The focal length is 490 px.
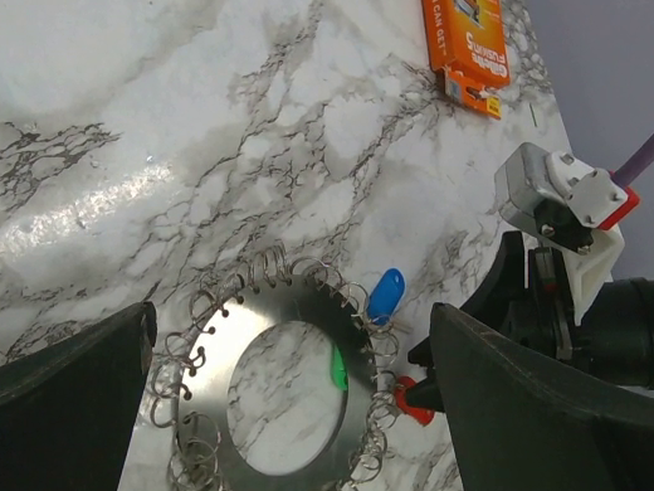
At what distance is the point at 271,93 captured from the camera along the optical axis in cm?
30.7

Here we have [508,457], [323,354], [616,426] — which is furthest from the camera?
[323,354]

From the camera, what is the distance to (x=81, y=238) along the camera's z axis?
21.8cm

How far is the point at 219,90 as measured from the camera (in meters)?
0.281

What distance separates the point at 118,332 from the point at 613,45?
0.675 meters

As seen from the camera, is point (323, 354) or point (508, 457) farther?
point (323, 354)

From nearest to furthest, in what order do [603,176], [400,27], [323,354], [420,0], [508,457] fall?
[508,457] < [603,176] < [323,354] < [400,27] < [420,0]

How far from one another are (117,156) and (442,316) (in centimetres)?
17.6

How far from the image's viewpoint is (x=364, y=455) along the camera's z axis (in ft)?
1.045

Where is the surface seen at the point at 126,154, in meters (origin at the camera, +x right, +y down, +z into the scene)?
(-0.099, -0.045, 0.238)

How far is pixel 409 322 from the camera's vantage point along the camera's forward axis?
1.210 feet

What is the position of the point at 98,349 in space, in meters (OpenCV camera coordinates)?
(-0.052, 0.024, 0.109)

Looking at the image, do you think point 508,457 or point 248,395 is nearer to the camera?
point 508,457

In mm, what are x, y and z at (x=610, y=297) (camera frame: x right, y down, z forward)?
(148, 27, 260)

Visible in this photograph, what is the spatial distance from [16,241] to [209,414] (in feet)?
0.400

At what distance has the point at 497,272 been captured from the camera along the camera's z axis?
291mm

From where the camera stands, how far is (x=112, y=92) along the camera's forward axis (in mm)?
238

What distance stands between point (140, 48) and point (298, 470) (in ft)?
0.810

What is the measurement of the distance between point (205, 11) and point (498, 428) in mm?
272

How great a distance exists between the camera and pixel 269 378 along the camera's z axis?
10.92 inches

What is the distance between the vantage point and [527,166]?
8.90 inches

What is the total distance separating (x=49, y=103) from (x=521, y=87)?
0.501 m

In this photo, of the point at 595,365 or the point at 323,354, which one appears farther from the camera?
the point at 323,354
